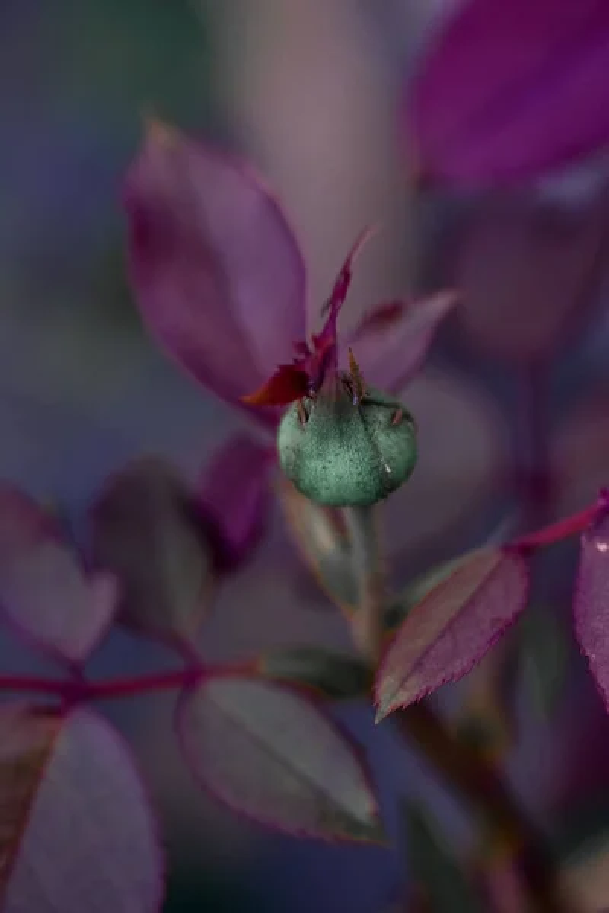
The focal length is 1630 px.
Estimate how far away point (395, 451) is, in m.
0.118
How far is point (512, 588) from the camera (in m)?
0.124
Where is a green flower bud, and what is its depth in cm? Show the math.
Pixel: (347, 446)
Edges: (277, 446), (416, 446)
Size in pixels = 416 − 277 = 139 px
Real size ≈ 1.0 cm
Depth = focal length × real size ÷ size in pixels = 1630 × 1.0 ÷ 139 = 11.7 cm
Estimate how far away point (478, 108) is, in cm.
16.1
